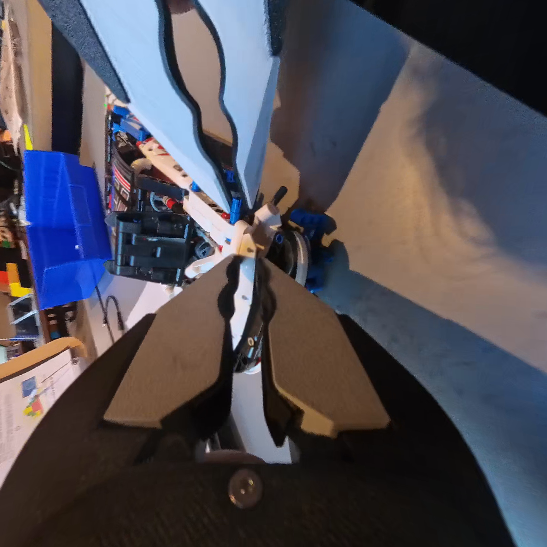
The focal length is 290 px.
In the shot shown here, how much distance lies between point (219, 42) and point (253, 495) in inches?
5.60

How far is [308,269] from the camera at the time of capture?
16.0 cm

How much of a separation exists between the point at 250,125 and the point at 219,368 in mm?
101

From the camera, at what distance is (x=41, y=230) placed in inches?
25.94

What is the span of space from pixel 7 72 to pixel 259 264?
29.44 inches

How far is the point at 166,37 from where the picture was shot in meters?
0.110

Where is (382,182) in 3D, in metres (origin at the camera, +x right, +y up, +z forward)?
(0.052, 0.043, 0.148)

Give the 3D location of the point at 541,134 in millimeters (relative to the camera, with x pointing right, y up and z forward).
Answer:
(90, 46, 109)

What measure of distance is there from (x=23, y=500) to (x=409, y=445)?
0.074 metres

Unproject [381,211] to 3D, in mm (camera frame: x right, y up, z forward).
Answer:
(52, 30, 149)

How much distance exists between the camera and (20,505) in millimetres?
45

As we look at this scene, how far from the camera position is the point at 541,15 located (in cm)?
10.7

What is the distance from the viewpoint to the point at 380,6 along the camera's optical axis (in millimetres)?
143

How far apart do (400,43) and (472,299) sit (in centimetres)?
11.5

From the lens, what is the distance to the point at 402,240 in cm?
14.3

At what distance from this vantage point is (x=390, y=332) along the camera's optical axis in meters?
0.150

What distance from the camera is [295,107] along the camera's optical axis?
182 millimetres

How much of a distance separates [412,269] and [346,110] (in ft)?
0.291
